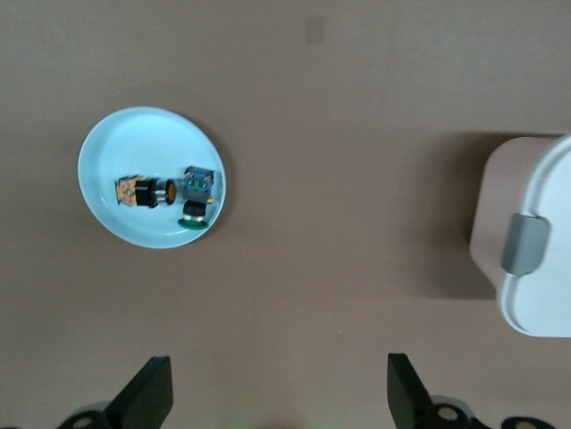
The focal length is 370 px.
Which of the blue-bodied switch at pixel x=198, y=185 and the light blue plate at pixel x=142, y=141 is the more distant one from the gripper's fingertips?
the light blue plate
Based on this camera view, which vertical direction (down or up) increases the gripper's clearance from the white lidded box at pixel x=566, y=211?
down
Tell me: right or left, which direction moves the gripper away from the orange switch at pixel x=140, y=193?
right
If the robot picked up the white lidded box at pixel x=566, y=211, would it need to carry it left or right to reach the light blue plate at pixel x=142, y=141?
left
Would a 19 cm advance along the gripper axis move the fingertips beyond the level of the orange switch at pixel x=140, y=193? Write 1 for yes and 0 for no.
0
